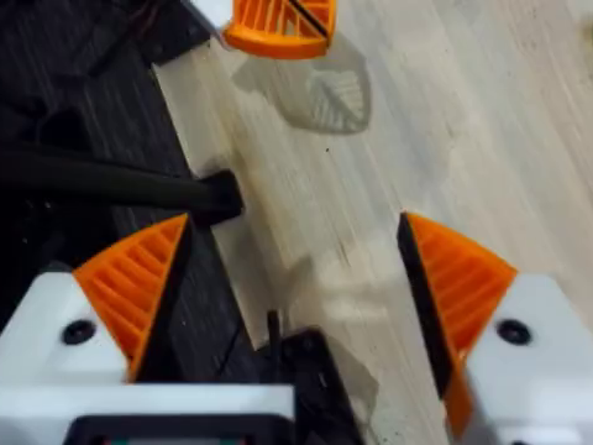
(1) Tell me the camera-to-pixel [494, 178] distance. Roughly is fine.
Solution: roughly 39 centimetres
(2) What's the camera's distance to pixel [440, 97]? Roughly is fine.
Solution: roughly 40 centimetres
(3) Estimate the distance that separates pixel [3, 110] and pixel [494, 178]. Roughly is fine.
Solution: roughly 158 centimetres
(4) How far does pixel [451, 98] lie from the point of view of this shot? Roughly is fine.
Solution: roughly 40 centimetres
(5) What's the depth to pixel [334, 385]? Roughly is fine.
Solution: roughly 39 centimetres
